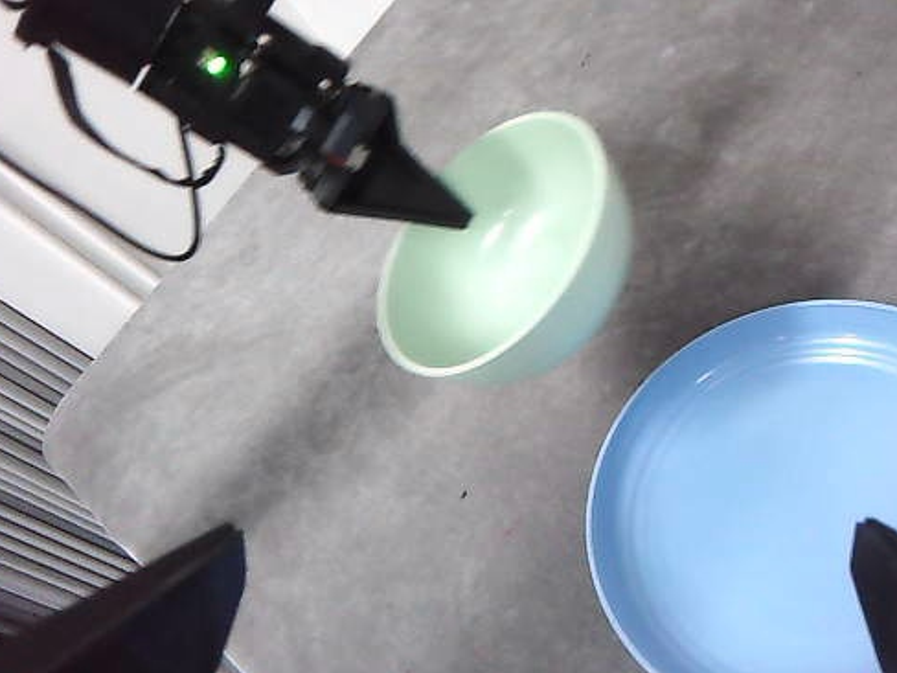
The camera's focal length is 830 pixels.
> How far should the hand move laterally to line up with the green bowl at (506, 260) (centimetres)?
left by 2.2 cm
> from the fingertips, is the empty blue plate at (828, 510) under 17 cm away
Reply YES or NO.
NO
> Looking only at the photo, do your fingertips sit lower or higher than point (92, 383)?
lower
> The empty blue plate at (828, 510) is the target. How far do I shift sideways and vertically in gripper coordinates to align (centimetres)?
right by 12.4 cm, down by 12.8 cm
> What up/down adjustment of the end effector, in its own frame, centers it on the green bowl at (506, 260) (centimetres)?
down by 4.4 cm
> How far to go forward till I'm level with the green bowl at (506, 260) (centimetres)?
32.5 cm
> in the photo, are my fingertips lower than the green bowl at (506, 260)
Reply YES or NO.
YES
